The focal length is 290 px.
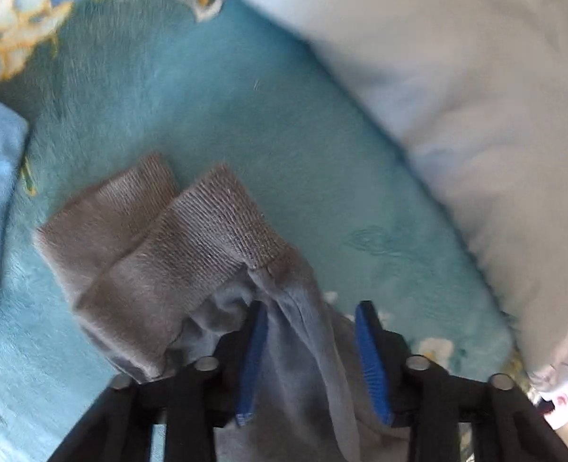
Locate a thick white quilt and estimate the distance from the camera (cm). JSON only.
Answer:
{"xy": [475, 98], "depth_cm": 13.6}

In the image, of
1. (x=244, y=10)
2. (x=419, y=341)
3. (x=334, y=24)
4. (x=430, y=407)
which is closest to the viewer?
(x=430, y=407)

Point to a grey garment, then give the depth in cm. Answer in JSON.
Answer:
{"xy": [158, 231], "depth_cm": 12.7}

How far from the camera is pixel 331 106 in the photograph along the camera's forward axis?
0.552ft

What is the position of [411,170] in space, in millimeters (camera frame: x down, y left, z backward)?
(-46, -95, -199)

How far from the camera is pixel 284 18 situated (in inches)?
4.79

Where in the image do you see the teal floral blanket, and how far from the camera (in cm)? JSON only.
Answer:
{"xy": [215, 98], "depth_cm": 14.7}

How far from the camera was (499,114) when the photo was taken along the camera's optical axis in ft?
0.467

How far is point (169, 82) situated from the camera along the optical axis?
5.38 inches

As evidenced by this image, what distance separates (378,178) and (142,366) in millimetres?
190

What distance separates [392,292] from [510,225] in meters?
0.124

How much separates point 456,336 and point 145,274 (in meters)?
0.302

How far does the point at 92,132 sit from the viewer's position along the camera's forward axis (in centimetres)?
12.8

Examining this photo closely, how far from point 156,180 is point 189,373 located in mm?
106

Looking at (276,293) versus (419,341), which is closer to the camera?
(276,293)

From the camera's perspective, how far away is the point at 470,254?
9.58 inches

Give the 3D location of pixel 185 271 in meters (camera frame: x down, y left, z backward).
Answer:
(0.019, 0.048, -0.134)

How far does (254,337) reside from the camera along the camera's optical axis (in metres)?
0.091

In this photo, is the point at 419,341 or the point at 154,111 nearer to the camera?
the point at 154,111

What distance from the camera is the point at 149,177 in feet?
0.462
